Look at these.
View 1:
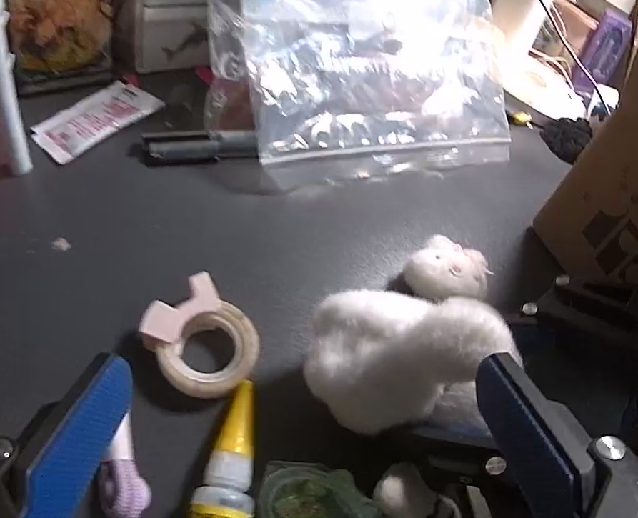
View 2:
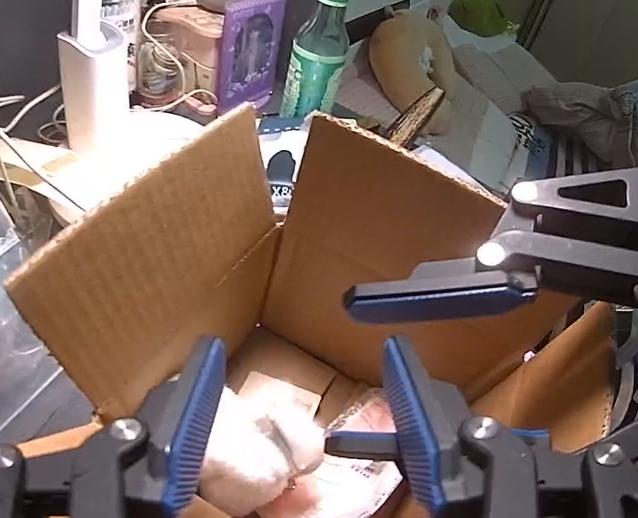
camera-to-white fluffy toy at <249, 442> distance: 19.9 centimetres.
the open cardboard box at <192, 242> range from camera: 17.7 centimetres.
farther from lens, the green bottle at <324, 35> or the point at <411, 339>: The green bottle at <324, 35>.
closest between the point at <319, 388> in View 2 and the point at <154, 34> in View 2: The point at <319, 388> in View 2.
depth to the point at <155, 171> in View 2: 14.9 centimetres.
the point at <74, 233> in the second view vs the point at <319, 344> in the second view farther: The point at <319, 344> in the second view.
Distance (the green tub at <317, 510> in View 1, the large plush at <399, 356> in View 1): 6.2 centimetres.
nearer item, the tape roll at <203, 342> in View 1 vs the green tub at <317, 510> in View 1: The green tub.
